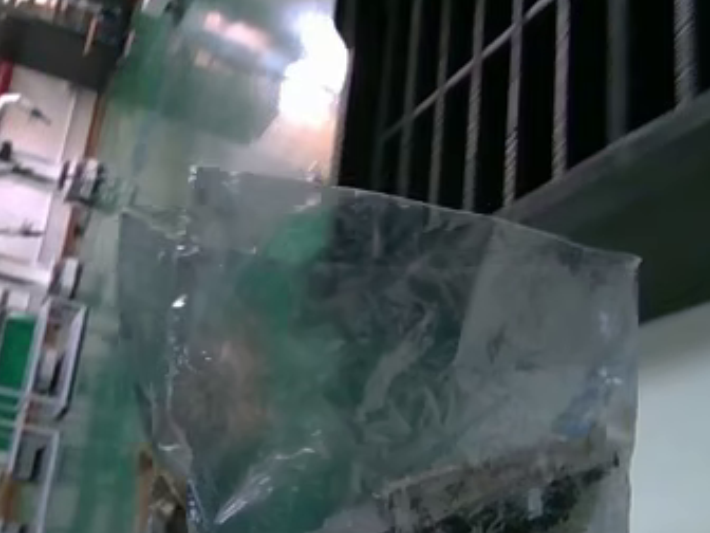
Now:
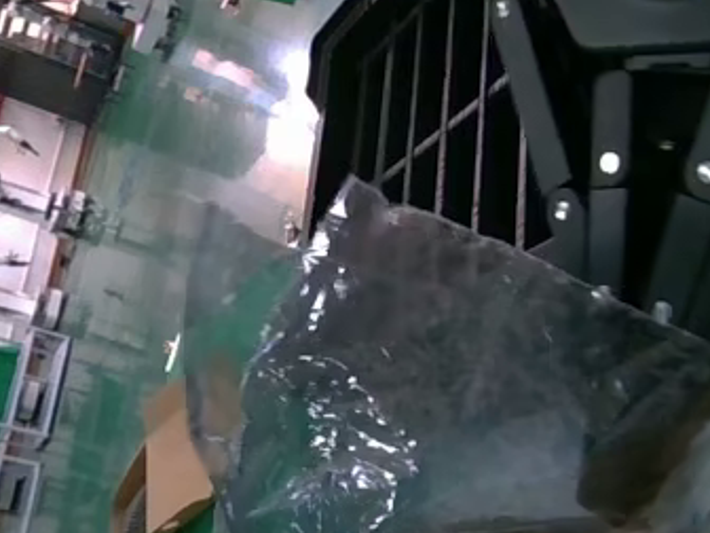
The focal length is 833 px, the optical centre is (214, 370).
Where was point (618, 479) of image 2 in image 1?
moved
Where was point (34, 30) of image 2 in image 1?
out of view
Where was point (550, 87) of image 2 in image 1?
moved
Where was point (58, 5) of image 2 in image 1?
out of view
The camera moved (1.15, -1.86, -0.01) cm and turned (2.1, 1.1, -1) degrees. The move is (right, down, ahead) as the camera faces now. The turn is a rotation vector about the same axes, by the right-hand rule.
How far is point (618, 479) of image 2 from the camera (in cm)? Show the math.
Match in image 1: it moved, so can't triangulate
Depth by eye: about 19.1 cm
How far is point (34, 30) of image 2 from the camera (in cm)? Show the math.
Match in image 1: out of view, so can't triangulate
Depth by eye: about 735.2 cm
